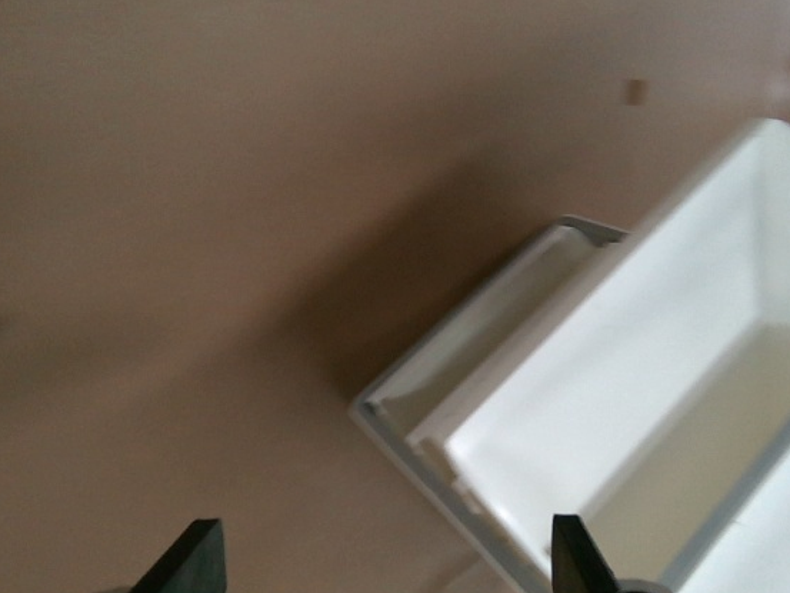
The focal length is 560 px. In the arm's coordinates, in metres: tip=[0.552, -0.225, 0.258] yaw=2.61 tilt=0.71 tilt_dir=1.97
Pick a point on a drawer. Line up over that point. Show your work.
Drawer: pixel (650, 383)
Where the gripper would land: (175, 260)
Offset right in the image ≈ 0.266 m
Offset up in the image ≈ -0.103 m
Image right, in the arm's axes = (cos(yaw), sin(yaw)) = (cos(2.61), sin(2.61)) = (-0.862, 0.507)
Image up, in the arm's axes = (-sin(yaw), cos(yaw)) = (-0.507, -0.862)
Move = offset right × image right + offset up × image up = 0.266 × (-0.862, 0.507) + (-0.103) × (-0.507, -0.862) = (-0.177, 0.224) m
New position = tip + move = (0.552, -0.225) + (-0.177, 0.224) = (0.375, -0.001) m
Length of the move = √((-0.177)² + 0.224²) = 0.285 m
Lined up already (within 0.02 m)? 0.285 ≥ 0.02, so no
